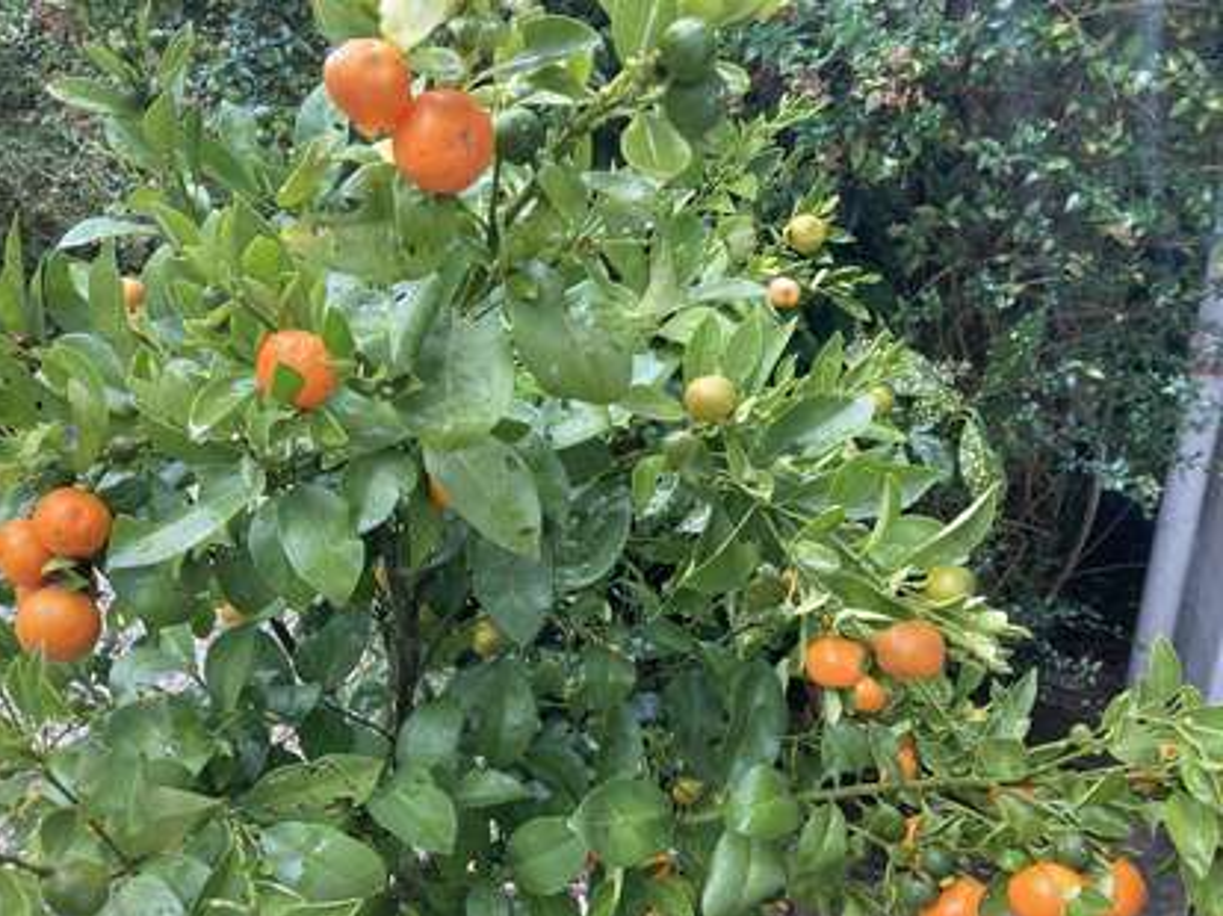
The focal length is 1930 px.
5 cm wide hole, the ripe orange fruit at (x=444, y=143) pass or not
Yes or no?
Yes.

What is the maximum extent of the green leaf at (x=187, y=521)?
7.4 cm.

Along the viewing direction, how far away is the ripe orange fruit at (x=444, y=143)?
69.9 cm.

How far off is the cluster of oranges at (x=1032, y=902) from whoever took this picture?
87.1 cm.

